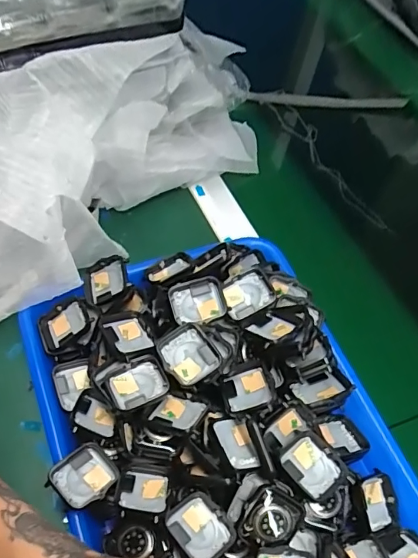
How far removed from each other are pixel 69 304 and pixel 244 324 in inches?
5.79

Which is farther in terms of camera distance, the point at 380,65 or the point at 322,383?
the point at 380,65

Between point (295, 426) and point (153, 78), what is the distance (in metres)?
0.321

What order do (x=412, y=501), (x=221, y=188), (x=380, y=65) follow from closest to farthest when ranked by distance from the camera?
(x=412, y=501), (x=221, y=188), (x=380, y=65)

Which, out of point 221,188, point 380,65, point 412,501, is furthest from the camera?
point 380,65

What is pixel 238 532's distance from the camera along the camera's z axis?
0.925 feet

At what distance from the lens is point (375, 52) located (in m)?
0.869

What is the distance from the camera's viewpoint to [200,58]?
537mm

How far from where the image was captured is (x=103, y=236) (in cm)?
43.0

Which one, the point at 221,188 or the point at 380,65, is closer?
the point at 221,188

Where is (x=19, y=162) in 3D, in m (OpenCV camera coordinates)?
(-0.143, -0.081, 0.359)

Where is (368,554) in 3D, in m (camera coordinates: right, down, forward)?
(0.109, 0.189, 0.293)

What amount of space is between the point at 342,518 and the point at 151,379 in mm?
167

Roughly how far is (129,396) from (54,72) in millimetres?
263

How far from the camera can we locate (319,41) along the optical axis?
39.41 inches

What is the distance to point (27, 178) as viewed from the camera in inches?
14.11

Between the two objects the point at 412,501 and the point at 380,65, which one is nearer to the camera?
the point at 412,501

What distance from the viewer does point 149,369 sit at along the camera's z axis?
338 mm

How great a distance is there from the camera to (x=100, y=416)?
1.114ft

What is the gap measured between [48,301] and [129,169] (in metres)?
0.158

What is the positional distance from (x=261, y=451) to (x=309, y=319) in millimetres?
112

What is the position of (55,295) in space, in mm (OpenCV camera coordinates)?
(-135, 18, 398)

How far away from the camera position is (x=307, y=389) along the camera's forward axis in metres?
0.366
